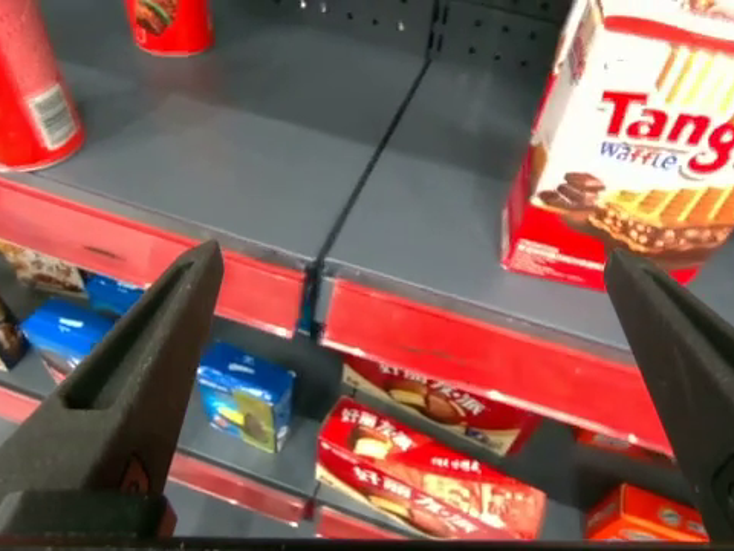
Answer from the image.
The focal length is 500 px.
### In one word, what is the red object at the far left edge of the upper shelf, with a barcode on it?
Canister

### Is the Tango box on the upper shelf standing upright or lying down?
The Tango box is standing upright.

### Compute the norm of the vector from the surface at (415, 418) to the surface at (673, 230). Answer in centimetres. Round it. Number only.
47

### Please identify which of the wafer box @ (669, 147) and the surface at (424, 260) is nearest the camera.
wafer box @ (669, 147)

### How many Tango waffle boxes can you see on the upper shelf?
There is one Tango waffle box on the upper shelf.

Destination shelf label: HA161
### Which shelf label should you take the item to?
Shelf label HA161

